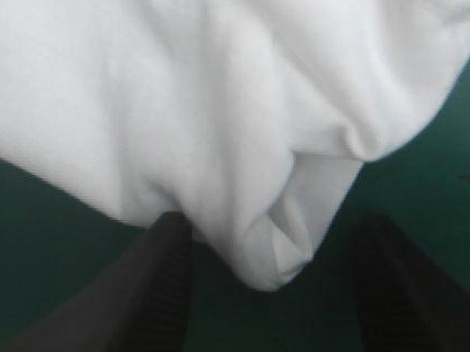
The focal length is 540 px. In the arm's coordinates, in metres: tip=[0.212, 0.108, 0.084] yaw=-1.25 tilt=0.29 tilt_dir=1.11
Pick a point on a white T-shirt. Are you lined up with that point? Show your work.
White T-shirt: pixel (194, 36)
Spot straight below the gripper: (274, 252)
Gap right in the picture ≈ -0.017 m
Gap up in the picture ≈ 0.048 m
Picture right, in the arm's axes = (cos(yaw), sin(yaw)) = (cos(-1.25), sin(-1.25)) = (0.315, -0.949)
Picture up, in the arm's axes = (-sin(yaw), cos(yaw)) = (0.949, 0.315)
Move = gap right · picture right + gap up · picture up = -0.017 · (0.315, -0.949) + 0.048 · (0.949, 0.315) = (0.040, 0.031) m
New position = tip + move = (0.212, 0.108) + (0.040, 0.031) = (0.252, 0.139) m
Length of the move = √(0.040² + 0.031²) = 0.051 m
Lined up (within 0.02 m)? 0.051 ≥ 0.02, so no
